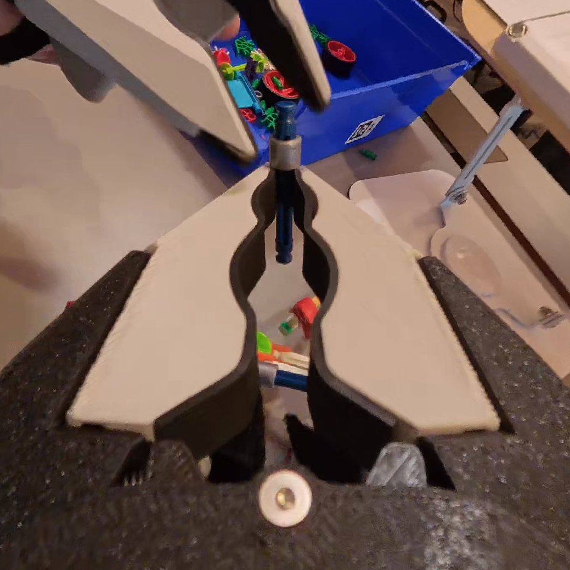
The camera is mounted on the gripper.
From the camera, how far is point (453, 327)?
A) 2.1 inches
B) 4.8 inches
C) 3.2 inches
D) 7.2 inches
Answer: C) 3.2 inches
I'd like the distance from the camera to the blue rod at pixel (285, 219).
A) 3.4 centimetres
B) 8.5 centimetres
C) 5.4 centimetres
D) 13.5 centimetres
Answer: D) 13.5 centimetres
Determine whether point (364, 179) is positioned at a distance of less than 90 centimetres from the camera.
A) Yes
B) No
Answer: A) Yes
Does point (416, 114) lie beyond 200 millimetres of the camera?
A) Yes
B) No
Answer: A) Yes
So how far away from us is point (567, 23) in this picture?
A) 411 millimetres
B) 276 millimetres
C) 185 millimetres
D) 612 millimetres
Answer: B) 276 millimetres
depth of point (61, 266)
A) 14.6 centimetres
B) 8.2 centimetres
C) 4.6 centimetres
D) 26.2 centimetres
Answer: D) 26.2 centimetres
